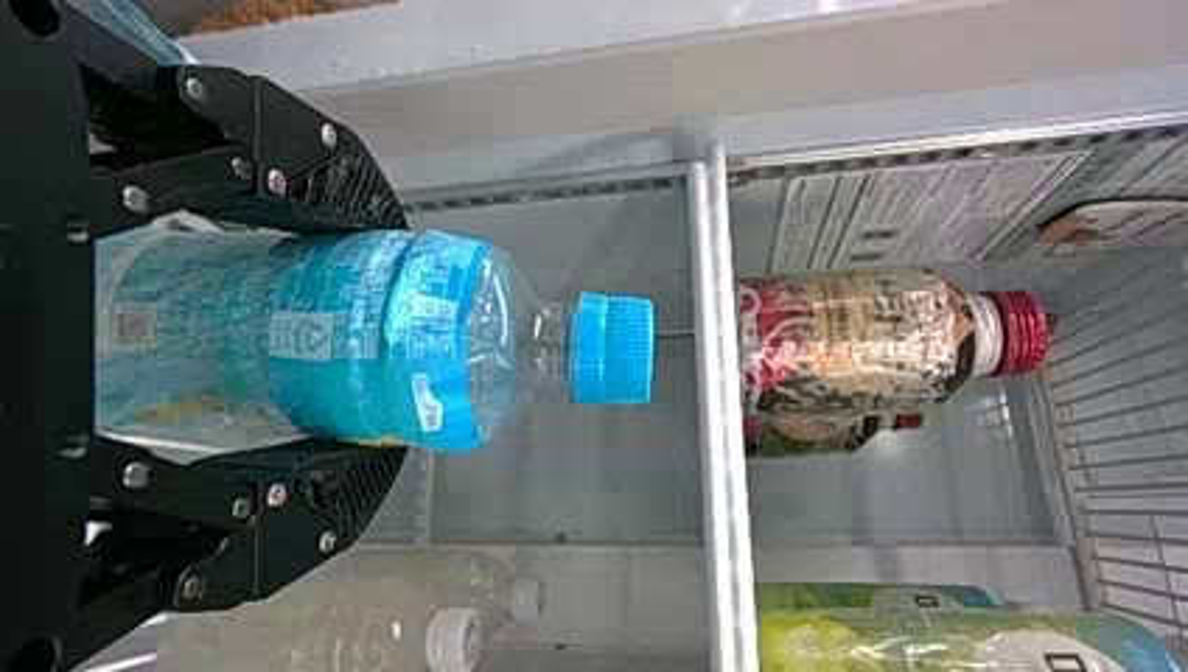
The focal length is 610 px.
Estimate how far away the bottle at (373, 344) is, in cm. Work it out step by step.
Real size ≈ 5.4 cm
Opposite edges: (372, 443), (375, 233)
Apparent size = √((375 - 372)² + (443 - 233)²) = 210 px
Depth = focal length × real size / apparent size = 610 × 5.4 / 210 = 15.7 cm
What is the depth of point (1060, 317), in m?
0.493
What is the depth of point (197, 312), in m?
0.158
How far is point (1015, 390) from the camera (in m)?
0.535
